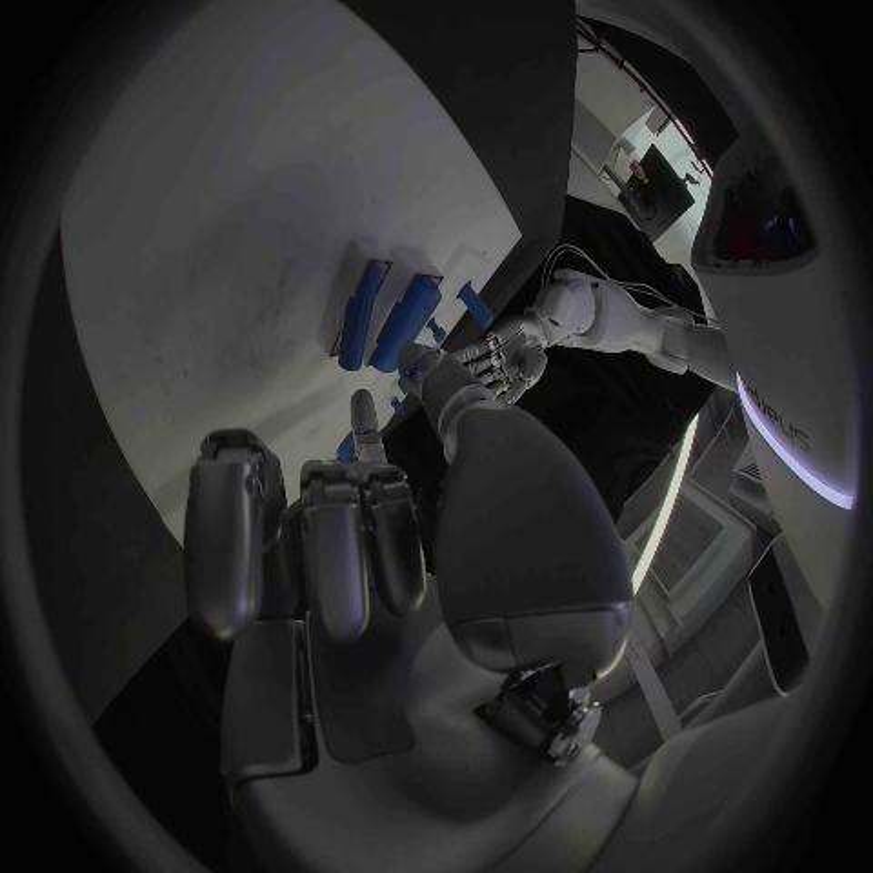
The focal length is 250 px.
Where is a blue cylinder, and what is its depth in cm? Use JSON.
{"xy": [408, 319], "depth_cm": 14.7}
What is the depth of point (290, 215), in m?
0.064
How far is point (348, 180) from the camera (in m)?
0.071
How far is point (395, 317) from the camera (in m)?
0.147
